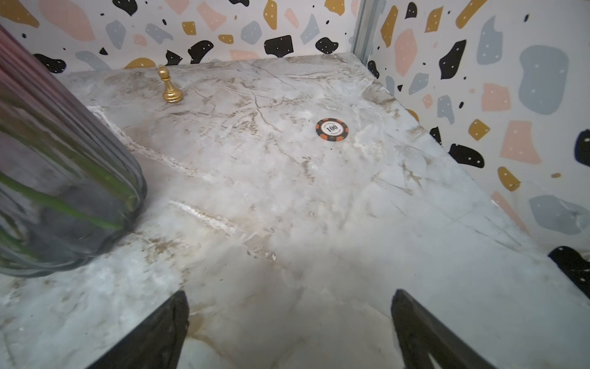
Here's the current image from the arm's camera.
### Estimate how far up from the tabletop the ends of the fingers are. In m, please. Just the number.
0.050

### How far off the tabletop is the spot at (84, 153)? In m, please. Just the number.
0.066

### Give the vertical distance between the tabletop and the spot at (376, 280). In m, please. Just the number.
0.000

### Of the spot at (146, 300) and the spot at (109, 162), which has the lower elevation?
spot at (146, 300)

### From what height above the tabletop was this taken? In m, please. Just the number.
0.156

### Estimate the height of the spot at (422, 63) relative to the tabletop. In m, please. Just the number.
0.030

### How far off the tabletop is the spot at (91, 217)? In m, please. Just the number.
0.035

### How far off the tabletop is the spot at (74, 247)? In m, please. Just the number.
0.023

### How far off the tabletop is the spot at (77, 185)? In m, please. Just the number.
0.056

